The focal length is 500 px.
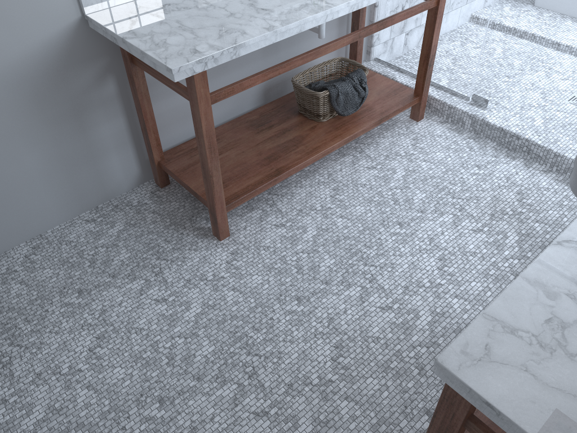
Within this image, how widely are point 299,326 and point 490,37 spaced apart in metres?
4.19

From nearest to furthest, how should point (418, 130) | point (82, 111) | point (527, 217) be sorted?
point (82, 111)
point (527, 217)
point (418, 130)

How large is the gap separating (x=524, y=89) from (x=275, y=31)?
10.7ft

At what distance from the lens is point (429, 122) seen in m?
2.91

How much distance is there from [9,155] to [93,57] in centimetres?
52

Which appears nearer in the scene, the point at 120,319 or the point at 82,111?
the point at 120,319

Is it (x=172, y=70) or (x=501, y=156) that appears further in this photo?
(x=501, y=156)

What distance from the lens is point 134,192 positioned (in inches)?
98.4

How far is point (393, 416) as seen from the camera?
1.64 metres

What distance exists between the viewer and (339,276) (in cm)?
208

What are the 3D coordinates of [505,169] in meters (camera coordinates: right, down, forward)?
(1.12, -0.24, 2.57)

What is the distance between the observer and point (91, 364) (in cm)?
180

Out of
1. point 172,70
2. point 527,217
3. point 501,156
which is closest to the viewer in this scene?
point 172,70

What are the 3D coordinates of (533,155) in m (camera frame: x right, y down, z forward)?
(1.28, -0.32, 2.60)

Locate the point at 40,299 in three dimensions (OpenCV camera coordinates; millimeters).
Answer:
(-1004, 336, 2021)

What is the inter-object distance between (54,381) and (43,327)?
0.85 feet

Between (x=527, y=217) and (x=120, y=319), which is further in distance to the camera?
(x=527, y=217)

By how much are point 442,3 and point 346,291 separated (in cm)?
152

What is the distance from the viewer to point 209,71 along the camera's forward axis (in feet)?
8.11

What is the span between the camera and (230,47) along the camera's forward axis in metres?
1.69

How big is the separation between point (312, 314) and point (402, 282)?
1.33ft

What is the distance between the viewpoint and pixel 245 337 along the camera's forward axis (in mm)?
1872

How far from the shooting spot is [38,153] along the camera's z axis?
209 cm
